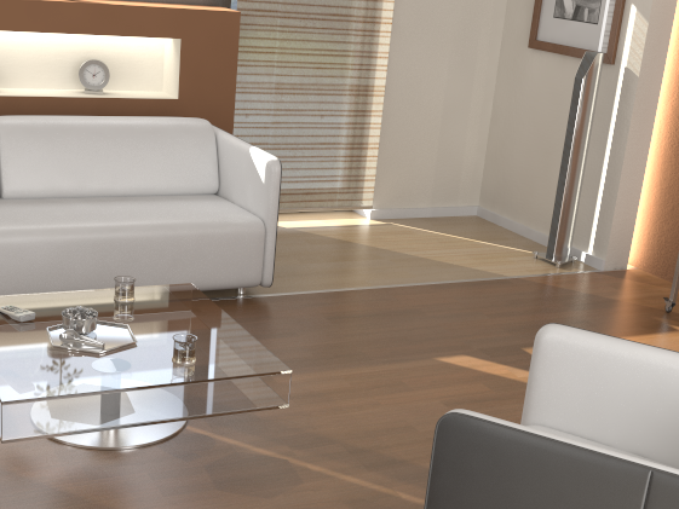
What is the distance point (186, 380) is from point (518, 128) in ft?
12.8

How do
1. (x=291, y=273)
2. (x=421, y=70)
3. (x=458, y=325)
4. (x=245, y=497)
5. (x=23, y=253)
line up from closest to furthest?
(x=245, y=497), (x=23, y=253), (x=458, y=325), (x=291, y=273), (x=421, y=70)

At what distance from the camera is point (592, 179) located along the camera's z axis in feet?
19.9

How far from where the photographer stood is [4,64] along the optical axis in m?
5.51

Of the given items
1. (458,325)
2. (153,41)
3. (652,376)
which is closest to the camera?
(652,376)

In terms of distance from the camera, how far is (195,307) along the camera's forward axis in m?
3.87

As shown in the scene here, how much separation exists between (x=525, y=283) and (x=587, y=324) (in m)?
0.62

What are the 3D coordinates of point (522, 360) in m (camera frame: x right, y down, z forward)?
(0.77, 0.45, 4.52)

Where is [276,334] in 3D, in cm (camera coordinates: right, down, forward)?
(-27, 34, 454)

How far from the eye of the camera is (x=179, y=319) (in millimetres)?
3731

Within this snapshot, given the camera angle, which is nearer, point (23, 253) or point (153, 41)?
point (23, 253)

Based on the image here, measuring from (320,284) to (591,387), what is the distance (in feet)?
8.21

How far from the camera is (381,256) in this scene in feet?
19.2

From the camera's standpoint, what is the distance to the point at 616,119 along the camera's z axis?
231 inches

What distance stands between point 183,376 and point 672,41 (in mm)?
3745

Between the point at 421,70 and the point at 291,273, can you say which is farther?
the point at 421,70

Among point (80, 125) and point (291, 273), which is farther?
point (291, 273)

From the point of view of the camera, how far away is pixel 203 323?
12.2 ft

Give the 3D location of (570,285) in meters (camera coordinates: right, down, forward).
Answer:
(1.21, 0.17, 5.65)

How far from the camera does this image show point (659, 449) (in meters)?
2.84

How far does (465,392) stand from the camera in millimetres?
4126

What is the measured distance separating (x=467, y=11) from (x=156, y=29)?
1995 millimetres

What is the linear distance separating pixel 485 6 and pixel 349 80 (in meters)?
1.02
